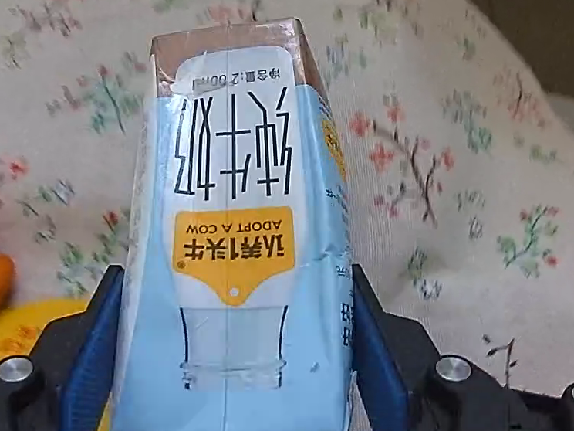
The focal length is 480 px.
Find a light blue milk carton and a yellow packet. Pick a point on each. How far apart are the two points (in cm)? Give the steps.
Light blue milk carton: pixel (237, 191), depth ≈ 11.2 cm
Yellow packet: pixel (13, 330), depth ≈ 17.1 cm
Offset across the image ≈ 11.1 cm
Depth offset = 17.1 − 11.2 = 5.9 cm
Distance = √(offset across the image² + depth offset²) = √(11.1² + 5.9²) = 12.6 cm
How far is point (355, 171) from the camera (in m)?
0.193
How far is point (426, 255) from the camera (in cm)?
17.2
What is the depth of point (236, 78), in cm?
13.1
